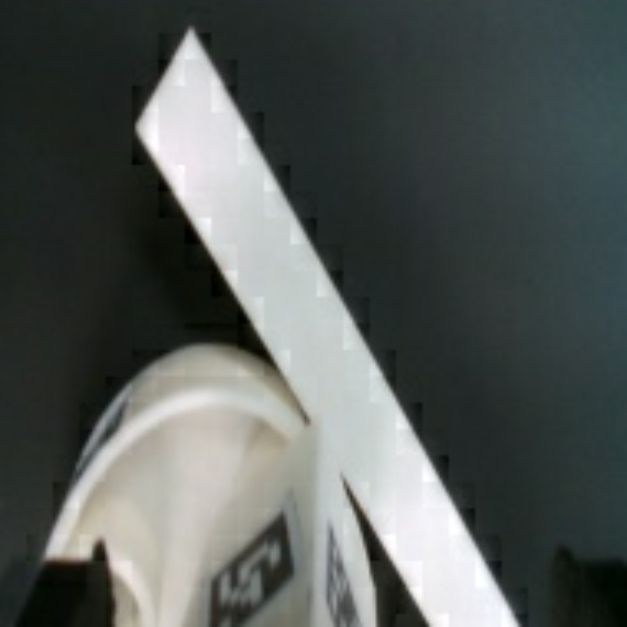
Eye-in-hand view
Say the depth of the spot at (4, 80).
14.6 centimeters
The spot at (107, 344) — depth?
16.0 centimeters
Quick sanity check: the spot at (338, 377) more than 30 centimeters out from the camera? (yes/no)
No
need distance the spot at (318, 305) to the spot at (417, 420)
6.2 centimeters
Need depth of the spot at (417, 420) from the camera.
18.8 centimeters
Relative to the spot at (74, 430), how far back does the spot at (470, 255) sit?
2.5 centimeters
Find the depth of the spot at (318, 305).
14.3 centimeters
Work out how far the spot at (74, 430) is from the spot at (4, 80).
6.1 centimeters
